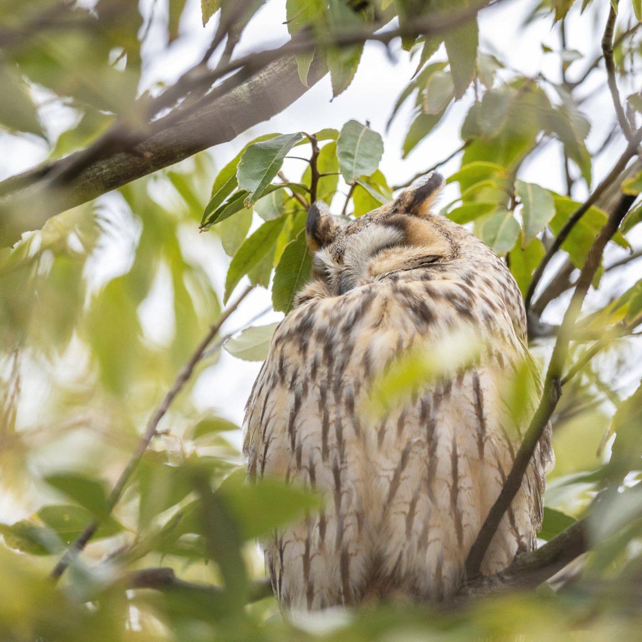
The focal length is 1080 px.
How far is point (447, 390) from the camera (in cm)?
88.1
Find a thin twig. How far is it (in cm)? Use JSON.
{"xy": [547, 392], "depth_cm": 63.2}
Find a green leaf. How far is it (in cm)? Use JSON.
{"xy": [223, 542], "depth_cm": 50.6}
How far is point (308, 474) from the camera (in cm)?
89.8
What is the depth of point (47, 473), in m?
0.51
